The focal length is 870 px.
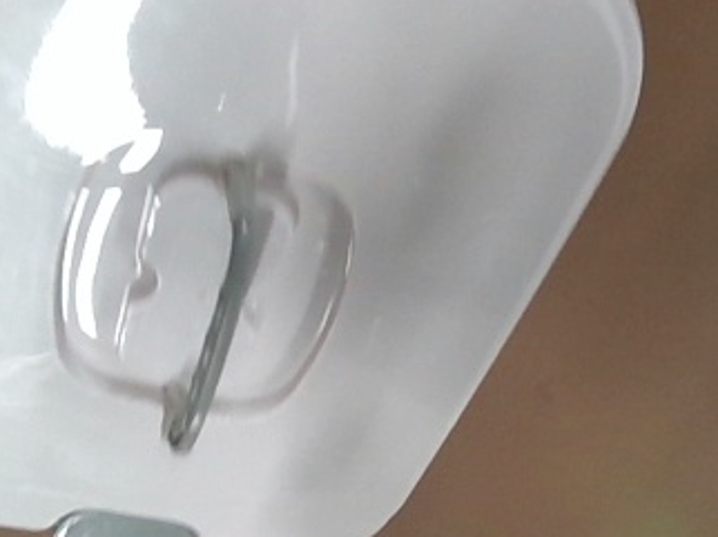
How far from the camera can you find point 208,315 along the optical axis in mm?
330

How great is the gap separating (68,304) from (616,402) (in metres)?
0.402

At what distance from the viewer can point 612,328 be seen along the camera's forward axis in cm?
54.9

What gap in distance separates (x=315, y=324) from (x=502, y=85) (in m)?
0.120

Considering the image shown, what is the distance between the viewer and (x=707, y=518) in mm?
693

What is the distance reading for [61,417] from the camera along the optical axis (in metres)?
0.364

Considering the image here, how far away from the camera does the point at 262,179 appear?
0.959 ft

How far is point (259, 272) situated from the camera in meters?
0.319

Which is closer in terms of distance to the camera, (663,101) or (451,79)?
(451,79)

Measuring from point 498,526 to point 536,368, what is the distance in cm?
18.3

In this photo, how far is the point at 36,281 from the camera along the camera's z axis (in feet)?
1.046

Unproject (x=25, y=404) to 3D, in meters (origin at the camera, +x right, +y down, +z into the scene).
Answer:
(-0.131, 0.054, 0.359)

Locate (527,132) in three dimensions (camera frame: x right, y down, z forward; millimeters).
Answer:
(56, -44, 279)

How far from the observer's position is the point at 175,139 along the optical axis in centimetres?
28.2

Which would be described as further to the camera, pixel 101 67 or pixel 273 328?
pixel 273 328

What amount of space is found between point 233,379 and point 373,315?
6.6 cm

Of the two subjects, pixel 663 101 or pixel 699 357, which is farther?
pixel 699 357
